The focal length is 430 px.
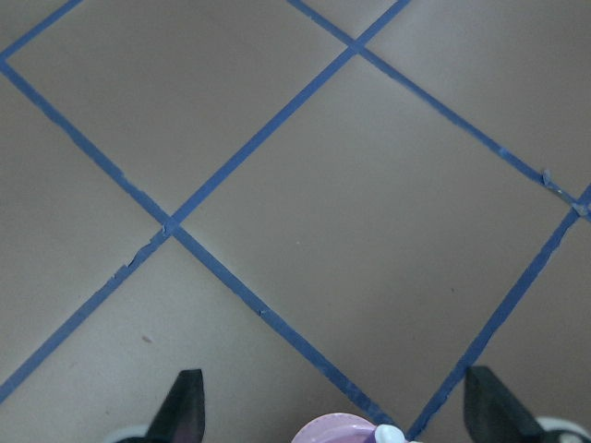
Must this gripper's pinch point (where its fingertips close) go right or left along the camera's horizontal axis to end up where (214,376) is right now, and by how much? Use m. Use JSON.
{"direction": "left", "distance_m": 0.074}

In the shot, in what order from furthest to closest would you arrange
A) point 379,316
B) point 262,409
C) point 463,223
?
point 463,223, point 379,316, point 262,409

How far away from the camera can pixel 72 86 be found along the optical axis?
39.3 cm

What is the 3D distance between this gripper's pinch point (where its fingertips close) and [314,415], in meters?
0.17

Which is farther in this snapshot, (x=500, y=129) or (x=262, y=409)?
(x=500, y=129)

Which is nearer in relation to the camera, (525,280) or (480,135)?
(525,280)

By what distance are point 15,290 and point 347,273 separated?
0.859ft

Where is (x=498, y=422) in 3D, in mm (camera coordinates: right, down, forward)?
(56, 56, 120)

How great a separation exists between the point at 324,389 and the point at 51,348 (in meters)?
0.21

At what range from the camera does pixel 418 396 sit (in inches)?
12.40

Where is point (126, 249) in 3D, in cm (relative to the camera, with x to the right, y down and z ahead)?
(-13.8, 2.1, 34.6)

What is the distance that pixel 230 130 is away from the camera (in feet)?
1.25

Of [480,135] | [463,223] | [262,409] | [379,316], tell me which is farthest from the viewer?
[480,135]

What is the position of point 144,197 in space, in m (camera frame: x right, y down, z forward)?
(-0.129, -0.021, 0.360)

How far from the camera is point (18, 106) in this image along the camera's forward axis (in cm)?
38.5

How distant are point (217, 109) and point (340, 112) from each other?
111mm

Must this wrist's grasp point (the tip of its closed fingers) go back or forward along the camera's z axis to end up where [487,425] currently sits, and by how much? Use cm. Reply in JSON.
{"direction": "back", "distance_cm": 3.2}

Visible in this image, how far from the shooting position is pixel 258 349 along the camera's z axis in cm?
32.4

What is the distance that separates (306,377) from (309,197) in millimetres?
143

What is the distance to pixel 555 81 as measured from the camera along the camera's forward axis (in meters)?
0.40

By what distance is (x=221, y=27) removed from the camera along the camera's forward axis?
1.365 feet

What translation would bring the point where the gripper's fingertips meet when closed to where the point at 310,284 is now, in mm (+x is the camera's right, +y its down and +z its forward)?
(-2, -9, 179)

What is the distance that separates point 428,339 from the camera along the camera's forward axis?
1.075 feet

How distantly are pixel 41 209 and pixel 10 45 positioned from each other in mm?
177

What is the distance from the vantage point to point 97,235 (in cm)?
34.9

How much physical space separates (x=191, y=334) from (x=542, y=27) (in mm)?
437

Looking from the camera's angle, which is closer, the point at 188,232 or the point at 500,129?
the point at 188,232
